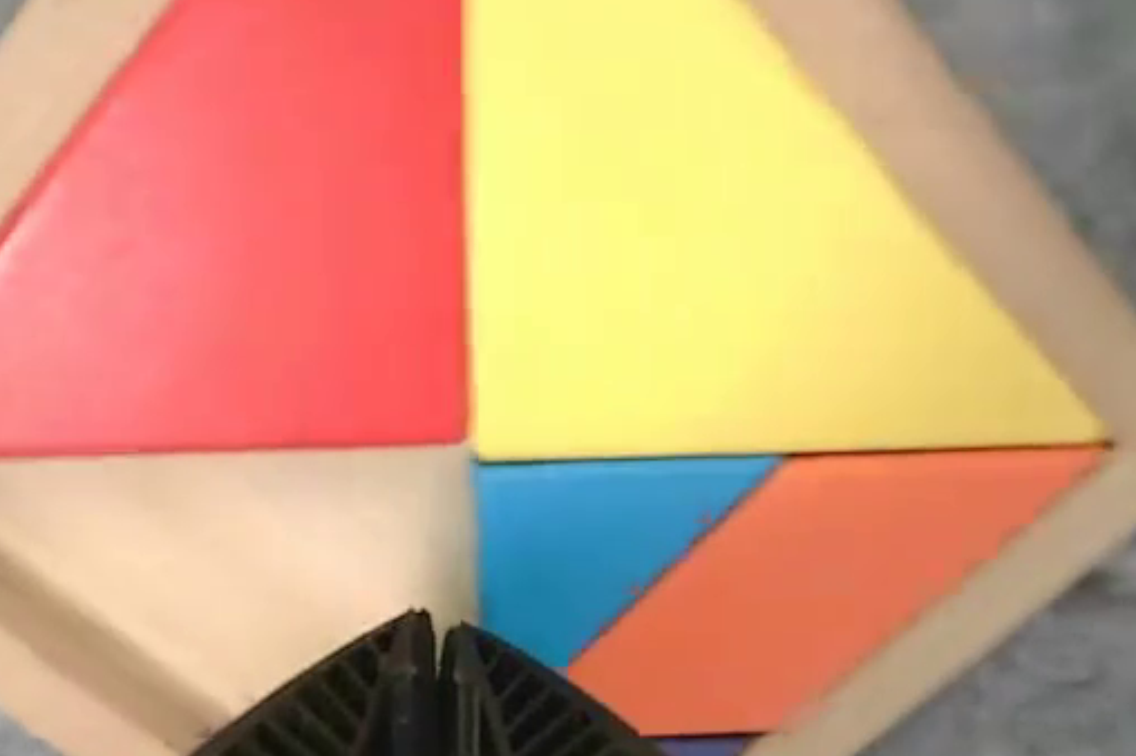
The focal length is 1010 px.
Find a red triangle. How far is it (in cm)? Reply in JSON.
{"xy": [229, 242], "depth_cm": 10.6}
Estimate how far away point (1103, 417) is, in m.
0.112
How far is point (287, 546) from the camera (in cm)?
12.3
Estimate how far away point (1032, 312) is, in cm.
10.8
